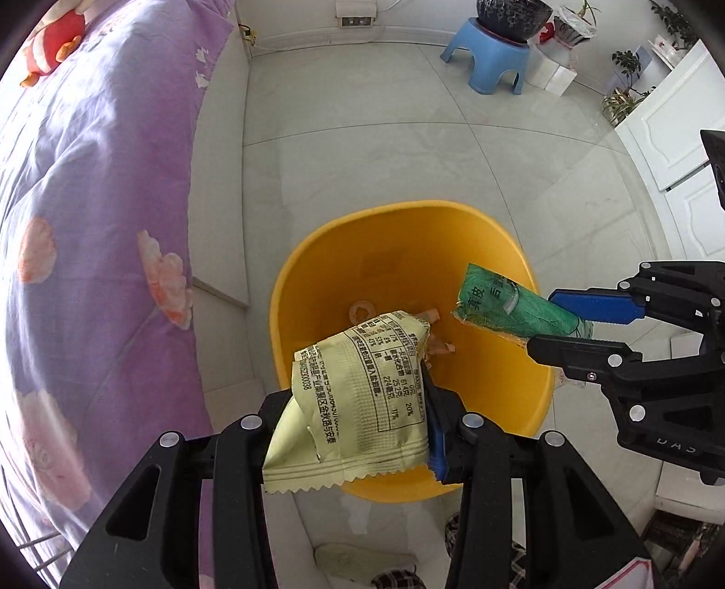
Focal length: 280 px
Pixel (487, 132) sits 699 millimeters from the camera.
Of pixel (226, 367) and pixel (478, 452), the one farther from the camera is pixel (226, 367).
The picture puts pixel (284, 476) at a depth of 61 millimeters.
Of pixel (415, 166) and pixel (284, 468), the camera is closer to pixel (284, 468).
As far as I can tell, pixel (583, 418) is 546 millimeters from the camera.
